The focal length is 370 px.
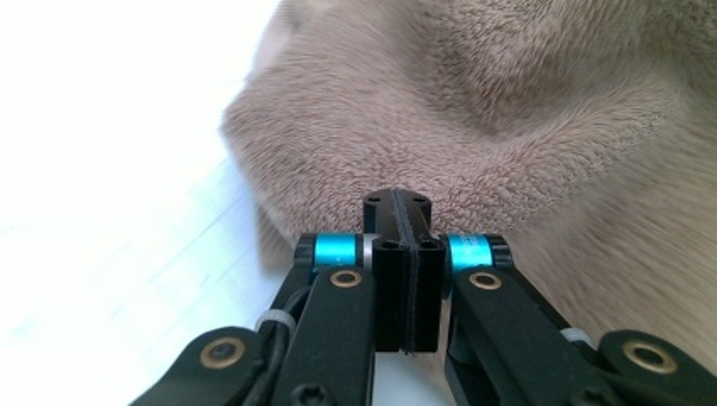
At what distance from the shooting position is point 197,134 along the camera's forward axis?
0.20 meters

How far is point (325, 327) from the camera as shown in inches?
2.38

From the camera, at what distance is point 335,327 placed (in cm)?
6.1

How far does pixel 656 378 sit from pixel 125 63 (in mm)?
290

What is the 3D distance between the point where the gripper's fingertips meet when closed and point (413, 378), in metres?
0.05

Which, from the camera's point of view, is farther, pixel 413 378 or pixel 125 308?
pixel 125 308

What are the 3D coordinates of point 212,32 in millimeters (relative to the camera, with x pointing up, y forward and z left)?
(115, 246, 99)

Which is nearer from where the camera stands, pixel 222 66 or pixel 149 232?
pixel 149 232

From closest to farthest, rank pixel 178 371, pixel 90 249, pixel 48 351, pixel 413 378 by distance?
pixel 178 371, pixel 413 378, pixel 48 351, pixel 90 249

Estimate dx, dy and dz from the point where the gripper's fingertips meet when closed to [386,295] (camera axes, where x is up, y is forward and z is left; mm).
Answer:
(-13, -30, 3)

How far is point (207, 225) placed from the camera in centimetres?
17.2

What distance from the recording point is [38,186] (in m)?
0.19

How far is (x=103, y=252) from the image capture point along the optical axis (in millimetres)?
168

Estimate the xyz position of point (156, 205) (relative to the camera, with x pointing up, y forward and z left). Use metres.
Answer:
(-0.001, 0.179, 0.099)

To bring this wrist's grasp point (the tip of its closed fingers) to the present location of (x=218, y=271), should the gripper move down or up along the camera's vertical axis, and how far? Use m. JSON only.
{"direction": "down", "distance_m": 0.022}

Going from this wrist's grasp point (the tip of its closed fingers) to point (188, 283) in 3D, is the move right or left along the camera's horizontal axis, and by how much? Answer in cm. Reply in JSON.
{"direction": "left", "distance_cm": 8.3}

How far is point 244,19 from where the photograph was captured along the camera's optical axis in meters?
0.25

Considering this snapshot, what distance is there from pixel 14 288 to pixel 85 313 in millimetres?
39

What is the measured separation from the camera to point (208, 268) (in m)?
0.16

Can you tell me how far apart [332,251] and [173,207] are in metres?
0.12

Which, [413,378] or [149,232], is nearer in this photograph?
[413,378]

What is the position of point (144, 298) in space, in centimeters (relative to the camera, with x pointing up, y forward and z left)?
(-4.1, 15.5, 9.1)

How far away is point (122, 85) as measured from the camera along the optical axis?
8.86 inches

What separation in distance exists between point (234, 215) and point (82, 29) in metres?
0.21

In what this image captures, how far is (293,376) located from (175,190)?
159 millimetres

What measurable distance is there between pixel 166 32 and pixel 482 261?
0.27 metres

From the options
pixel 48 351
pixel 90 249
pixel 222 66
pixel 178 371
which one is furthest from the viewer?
pixel 222 66
